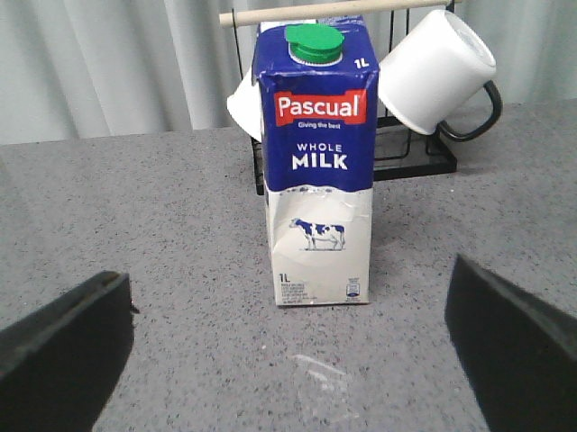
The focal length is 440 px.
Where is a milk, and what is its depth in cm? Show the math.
Pixel: (319, 107)
Endpoints: (263, 168), (373, 158)
Size in pixels = √((373 - 263)² + (168 - 158)²) = 110 px
Real size ≈ 6.8 cm
Depth = focal length × real size / size in pixels = 440 × 6.8 / 110 = 27.2 cm
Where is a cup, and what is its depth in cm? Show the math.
Pixel: (442, 63)
Endpoints: (401, 41), (488, 128)
Size in pixels = √((488 - 401)² + (128 - 41)²) = 123 px
Real size ≈ 11.8 cm
Depth = focal length × real size / size in pixels = 440 × 11.8 / 123 = 42.2 cm
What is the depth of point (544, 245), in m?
0.392
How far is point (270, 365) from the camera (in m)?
0.310
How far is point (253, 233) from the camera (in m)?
0.430
